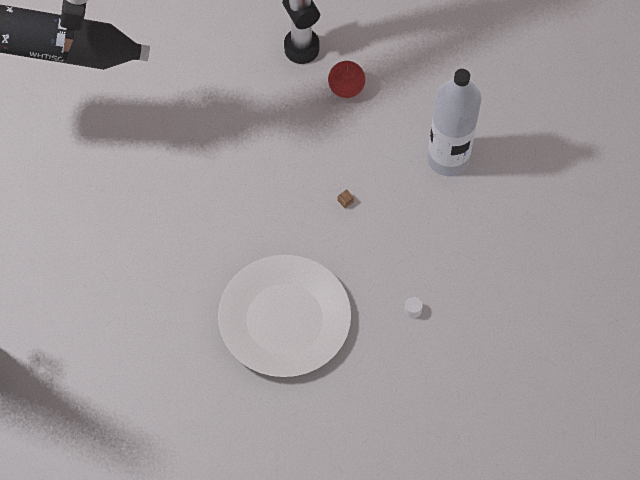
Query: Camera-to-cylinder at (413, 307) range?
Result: about 2.75 meters
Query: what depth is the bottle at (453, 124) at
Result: about 2.73 meters
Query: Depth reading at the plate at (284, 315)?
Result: about 2.77 meters
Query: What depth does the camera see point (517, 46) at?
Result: about 3.06 meters
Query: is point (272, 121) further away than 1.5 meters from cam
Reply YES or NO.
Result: YES
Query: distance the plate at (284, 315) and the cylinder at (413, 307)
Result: about 0.25 meters
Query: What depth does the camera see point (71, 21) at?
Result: about 2.51 meters
